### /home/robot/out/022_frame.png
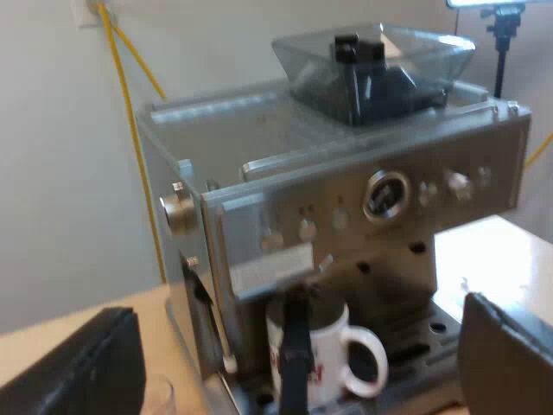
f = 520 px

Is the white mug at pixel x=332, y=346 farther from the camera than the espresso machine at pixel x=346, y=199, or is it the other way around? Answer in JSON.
{"answer": "white mug"}
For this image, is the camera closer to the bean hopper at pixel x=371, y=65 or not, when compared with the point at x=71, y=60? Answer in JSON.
{"answer": true}
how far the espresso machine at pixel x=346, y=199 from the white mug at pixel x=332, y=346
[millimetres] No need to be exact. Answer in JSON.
{"answer_mm": 157}
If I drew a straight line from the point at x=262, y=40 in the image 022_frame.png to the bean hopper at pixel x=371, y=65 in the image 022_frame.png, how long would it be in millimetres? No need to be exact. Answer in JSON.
{"answer_mm": 811}
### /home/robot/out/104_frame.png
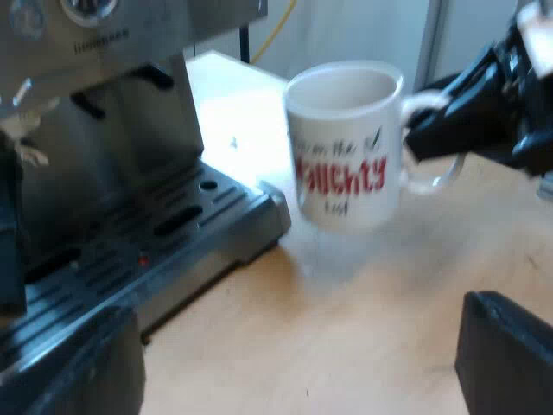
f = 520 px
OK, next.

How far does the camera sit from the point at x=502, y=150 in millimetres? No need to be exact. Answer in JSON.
{"answer_mm": 329}
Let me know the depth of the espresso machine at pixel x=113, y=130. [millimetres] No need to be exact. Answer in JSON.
{"answer_mm": 483}
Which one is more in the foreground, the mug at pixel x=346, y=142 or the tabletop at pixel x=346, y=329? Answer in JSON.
{"answer": "mug"}
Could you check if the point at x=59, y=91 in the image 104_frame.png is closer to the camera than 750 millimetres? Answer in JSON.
{"answer": true}
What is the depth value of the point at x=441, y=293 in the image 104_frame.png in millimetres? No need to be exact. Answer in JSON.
{"answer_mm": 507}
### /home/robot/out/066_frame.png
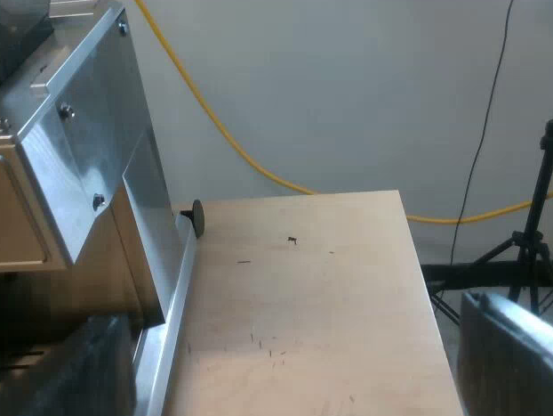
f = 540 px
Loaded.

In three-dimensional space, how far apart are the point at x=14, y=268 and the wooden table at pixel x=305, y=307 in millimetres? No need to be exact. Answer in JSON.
{"answer_mm": 344}
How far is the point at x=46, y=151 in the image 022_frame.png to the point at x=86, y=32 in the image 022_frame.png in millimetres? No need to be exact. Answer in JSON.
{"answer_mm": 263}
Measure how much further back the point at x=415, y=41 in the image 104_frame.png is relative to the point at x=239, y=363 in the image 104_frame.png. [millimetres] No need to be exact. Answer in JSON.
{"answer_mm": 965}
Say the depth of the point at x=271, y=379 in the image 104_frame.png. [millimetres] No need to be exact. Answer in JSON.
{"answer_mm": 429}
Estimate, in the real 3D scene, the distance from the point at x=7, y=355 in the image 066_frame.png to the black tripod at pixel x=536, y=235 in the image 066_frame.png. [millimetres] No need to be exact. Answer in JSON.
{"answer_mm": 1047}
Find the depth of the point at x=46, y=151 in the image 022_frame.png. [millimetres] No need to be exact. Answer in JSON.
{"answer_mm": 1126}
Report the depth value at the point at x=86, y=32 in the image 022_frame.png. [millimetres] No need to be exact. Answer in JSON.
{"answer_mm": 1061}
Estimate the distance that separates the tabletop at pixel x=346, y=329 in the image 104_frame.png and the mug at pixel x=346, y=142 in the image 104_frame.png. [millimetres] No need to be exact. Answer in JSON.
{"answer_mm": 201}
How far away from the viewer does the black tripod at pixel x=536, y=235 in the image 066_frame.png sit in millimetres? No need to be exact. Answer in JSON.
{"answer_mm": 1174}
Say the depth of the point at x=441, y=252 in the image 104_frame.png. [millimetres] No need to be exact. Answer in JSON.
{"answer_mm": 551}
